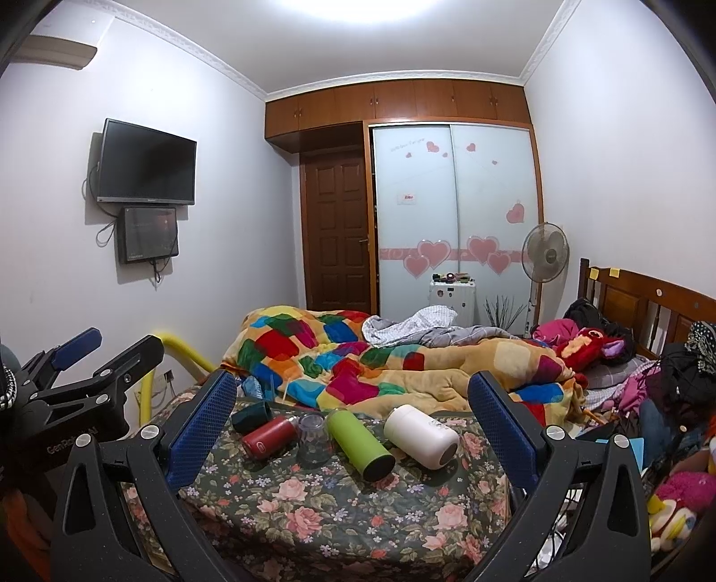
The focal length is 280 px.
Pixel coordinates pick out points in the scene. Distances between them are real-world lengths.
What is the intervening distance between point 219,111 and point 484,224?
7.839ft

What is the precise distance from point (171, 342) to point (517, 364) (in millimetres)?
1700

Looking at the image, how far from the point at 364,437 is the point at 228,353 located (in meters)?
0.864

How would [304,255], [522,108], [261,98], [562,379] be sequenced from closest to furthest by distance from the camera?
[562,379], [522,108], [261,98], [304,255]

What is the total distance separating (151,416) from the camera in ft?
3.651

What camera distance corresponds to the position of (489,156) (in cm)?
196.0

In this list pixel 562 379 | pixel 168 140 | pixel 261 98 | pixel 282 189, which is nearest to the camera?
pixel 562 379

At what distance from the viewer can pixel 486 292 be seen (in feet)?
7.220

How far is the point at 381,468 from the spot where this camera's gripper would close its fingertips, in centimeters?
38.4

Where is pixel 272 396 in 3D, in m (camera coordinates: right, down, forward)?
(-0.254, 0.333, 0.850)

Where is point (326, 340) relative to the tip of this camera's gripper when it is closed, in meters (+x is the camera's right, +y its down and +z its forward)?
(-0.107, 0.164, 1.126)

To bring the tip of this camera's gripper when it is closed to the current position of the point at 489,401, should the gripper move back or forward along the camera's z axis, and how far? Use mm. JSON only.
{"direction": "back", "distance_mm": 31}

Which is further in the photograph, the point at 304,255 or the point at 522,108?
the point at 304,255

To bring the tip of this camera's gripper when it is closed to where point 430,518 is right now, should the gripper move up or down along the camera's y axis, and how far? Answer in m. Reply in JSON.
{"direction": "down", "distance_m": 0.312}

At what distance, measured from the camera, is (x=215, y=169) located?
1.756 metres

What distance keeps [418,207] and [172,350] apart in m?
2.163

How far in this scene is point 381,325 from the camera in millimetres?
1337

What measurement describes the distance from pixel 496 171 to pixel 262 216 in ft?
7.197

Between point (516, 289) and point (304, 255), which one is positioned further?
point (304, 255)

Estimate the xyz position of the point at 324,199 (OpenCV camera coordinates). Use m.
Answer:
(-0.290, -1.111, 3.042)

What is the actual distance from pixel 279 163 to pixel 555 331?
2.948 m

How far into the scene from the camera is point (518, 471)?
68 millimetres

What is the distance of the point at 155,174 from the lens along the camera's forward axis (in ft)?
3.753

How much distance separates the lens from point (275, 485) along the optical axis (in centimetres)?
40.4

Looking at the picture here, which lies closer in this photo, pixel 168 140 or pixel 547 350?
pixel 547 350

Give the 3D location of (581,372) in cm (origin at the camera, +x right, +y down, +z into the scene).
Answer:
(91.1, 29.9, 76.9)

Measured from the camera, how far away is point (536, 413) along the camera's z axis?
0.599 m
